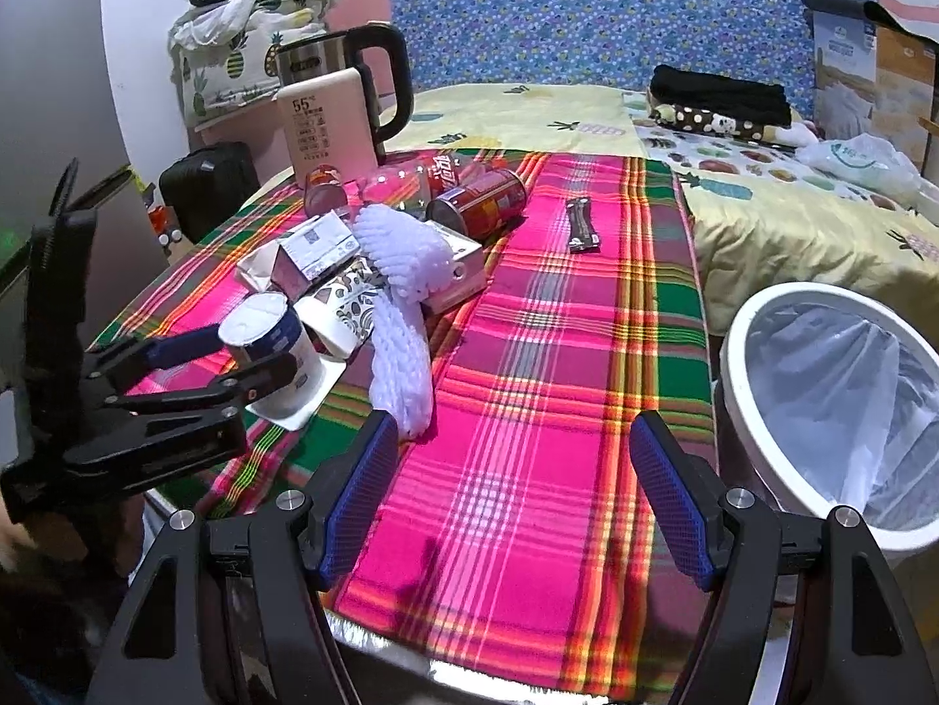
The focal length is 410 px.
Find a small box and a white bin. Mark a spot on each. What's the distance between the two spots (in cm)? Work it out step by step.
Small box: pixel (470, 273), depth: about 28.2 cm
White bin: pixel (783, 315), depth: about 28.0 cm
Gap in the image plane: about 25.6 cm
Depth gap = 28.2 - 28.0 = 0.2 cm
Straight-line distance = sqrt(gap in the image plane^2 + depth gap^2) = sqrt(25.6^2 + 0.2^2) = 25.6 cm
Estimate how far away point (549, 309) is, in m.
0.280
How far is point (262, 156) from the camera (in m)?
0.999
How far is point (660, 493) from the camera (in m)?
0.089
